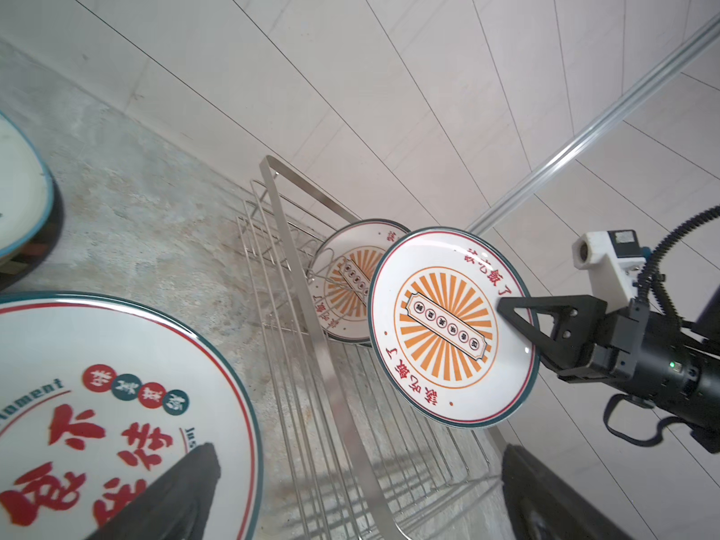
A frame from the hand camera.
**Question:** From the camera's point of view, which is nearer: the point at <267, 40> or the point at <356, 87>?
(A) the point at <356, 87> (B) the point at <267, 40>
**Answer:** (B) the point at <267, 40>

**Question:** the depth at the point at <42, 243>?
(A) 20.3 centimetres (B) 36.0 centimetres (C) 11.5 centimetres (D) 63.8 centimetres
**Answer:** (A) 20.3 centimetres

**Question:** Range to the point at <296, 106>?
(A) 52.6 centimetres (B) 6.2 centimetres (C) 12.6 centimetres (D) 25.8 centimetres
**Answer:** (A) 52.6 centimetres

